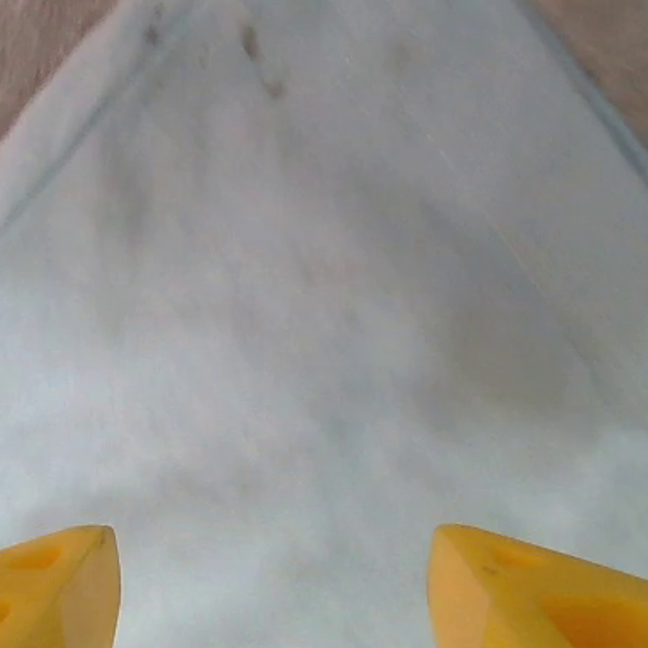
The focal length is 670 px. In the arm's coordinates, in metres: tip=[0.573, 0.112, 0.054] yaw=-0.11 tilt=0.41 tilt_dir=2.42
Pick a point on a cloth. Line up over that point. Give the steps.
Cloth: pixel (318, 278)
Where the gripper would land: (326, 467)
Gap right in the image ≈ -0.001 m
Gap up in the image ≈ 0.035 m
Image right, in the arm's axes = (cos(yaw), sin(yaw)) = (cos(-0.11), sin(-0.11)) = (0.994, -0.110)
Image up, in the arm's axes = (-sin(yaw), cos(yaw)) = (0.110, 0.994)
Move = gap right * image right + gap up * image up = -0.001 * (0.994, -0.110) + 0.035 * (0.110, 0.994) = (0.003, 0.035) m
New position = tip + move = (0.573, 0.112) + (0.003, 0.035) = (0.576, 0.147) m
Length of the move = sqrt(0.003^2 + 0.035^2) = 0.035 m
Lined up before moving (within 0.02 m)? 0.035 >= 0.02, so no
